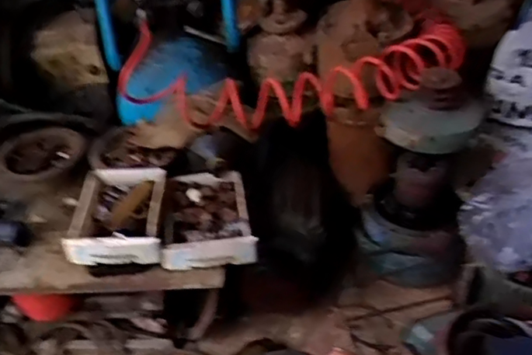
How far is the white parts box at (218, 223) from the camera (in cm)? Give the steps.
Edge pixels: (207, 173), (207, 268)
Real size ≈ 14.2 cm
Size in the image = 268 - 173 = 95 px
Focal length ≈ 590 px
Depth = focal length · real size / size in the image = 590 · 14.2 / 95 = 88.2 cm
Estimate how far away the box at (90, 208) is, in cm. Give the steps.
Edge pixels: (61, 240), (161, 240)
Real size ≈ 14.8 cm
Size in the image = 161 - 61 = 100 px
Depth = focal length · real size / size in the image = 590 · 14.8 / 100 = 87.3 cm
